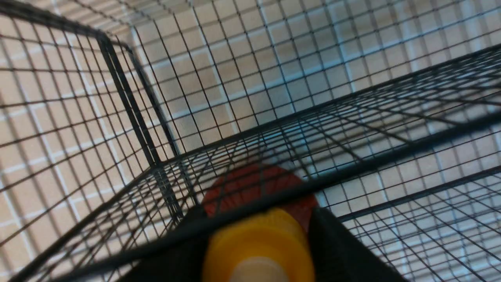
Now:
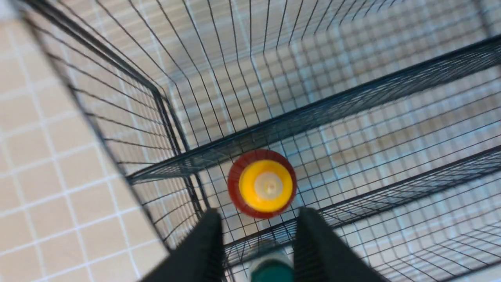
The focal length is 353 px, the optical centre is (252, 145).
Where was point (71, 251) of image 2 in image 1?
[14, 246]
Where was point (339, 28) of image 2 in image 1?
out of view
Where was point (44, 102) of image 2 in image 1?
out of view
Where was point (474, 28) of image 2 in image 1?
out of view
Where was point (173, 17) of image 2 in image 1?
out of view
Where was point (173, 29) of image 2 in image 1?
out of view
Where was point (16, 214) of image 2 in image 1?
out of view
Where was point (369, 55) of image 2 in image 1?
out of view
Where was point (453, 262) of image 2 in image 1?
out of view
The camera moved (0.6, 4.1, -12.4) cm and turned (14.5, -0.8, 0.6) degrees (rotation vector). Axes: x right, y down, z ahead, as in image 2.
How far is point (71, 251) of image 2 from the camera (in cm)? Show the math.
In image 1: (14, 246)
Lens distortion: small
With the camera's turn undone = (14, 246) rotated by (-14.5, 0.8, -0.6) degrees = (-4, 354)
Shift in y = 354 - 251 = 103 px
Pixels from centre = 354 - 145 = 209 px
Depth = (focal length * move down - pixels from centre * move ahead) / shift = (353 * 4.1 - 209 * (-12.4)) / 103 = (1447.3 - (-2591.6)) / 103 = 4038.9 / 103 = 39.2 cm
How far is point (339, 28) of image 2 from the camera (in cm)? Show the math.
In image 1: out of view, so can't triangulate
Estimated depth ~ 39.5 cm
